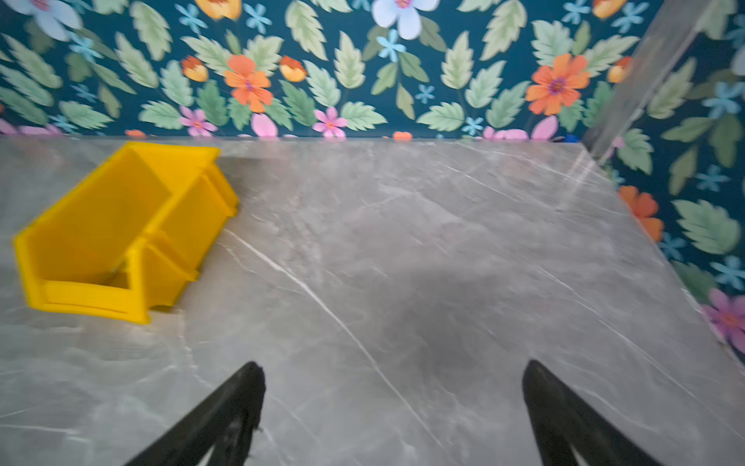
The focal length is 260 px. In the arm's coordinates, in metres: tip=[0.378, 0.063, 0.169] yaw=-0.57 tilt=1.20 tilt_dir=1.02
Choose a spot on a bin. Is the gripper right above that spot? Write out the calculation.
Bin: at (110, 254)
Going straight down, the gripper lands at: (392, 429)
Gap right in the picture ≈ -0.311 m
Gap up in the picture ≈ 0.148 m
Picture right, in the arm's axes = (cos(yaw), sin(yaw)) = (cos(-0.57), sin(-0.57)) = (0.842, -0.540)
Picture up, in the arm's axes = (-sin(yaw), cos(yaw)) = (0.540, 0.842)
Move = gap right * picture right + gap up * picture up = -0.311 * (0.842, -0.540) + 0.148 * (0.540, 0.842) = (-0.182, 0.293) m
New position = tip + move = (0.378, 0.063) + (-0.182, 0.293) = (0.196, 0.356) m
Length of the move = sqrt((-0.182)^2 + 0.293^2) = 0.345 m
Lined up (within 0.02 m)? 0.345 >= 0.02, so no
